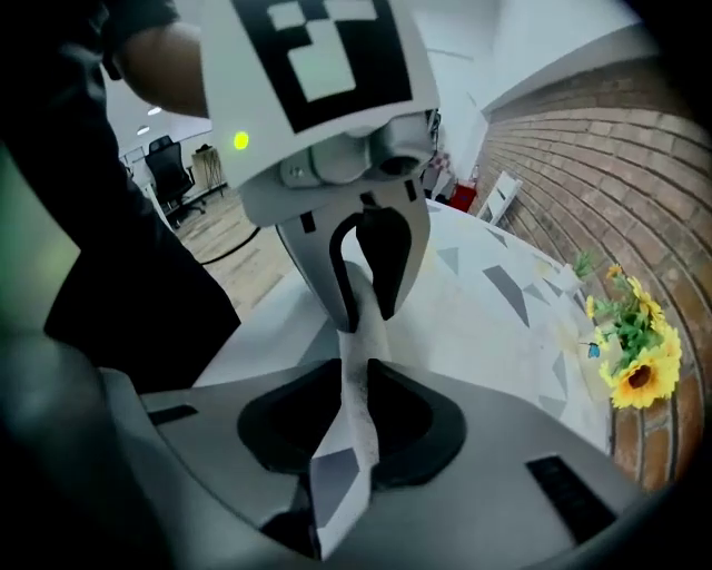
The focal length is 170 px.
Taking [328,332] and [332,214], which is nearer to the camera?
[332,214]

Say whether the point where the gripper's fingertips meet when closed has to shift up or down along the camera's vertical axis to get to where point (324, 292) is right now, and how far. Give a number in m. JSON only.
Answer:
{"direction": "up", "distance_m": 0.045}

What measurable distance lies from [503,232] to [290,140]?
0.515 metres

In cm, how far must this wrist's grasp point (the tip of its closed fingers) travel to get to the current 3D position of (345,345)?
1.7

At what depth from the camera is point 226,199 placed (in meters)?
2.009

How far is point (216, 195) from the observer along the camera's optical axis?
213.6 centimetres

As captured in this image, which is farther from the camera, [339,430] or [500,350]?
[500,350]

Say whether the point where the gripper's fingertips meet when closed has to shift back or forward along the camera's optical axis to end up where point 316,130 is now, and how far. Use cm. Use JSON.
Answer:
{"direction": "back", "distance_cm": 5.4}

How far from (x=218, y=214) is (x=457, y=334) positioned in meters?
2.625

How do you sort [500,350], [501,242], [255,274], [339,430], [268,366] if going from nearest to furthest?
[339,430] < [268,366] < [500,350] < [501,242] < [255,274]

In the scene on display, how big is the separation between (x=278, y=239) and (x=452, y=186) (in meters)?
2.168

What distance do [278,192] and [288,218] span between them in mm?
17

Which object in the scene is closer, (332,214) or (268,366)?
(332,214)

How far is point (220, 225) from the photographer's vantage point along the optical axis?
156.2cm

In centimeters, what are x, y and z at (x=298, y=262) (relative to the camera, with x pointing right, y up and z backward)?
(-3.8, 1.2, -10.5)

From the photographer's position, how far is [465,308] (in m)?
0.187

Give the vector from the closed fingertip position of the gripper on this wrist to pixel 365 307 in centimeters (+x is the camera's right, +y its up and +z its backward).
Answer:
(1.4, 3.1, -2.9)

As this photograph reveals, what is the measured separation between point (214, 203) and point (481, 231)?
3.107 m

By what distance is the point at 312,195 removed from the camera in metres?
0.094

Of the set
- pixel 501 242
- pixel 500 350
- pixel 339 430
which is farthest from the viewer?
pixel 501 242

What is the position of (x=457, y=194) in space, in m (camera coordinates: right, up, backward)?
(1.121, 0.962, -1.592)

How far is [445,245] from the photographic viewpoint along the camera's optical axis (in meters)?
0.271

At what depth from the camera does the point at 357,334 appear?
128mm

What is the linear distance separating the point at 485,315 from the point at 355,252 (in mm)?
195

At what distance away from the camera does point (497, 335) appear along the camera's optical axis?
0.540 feet

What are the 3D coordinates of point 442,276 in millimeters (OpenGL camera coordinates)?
(118, 6, -219)

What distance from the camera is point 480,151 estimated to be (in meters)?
1.545
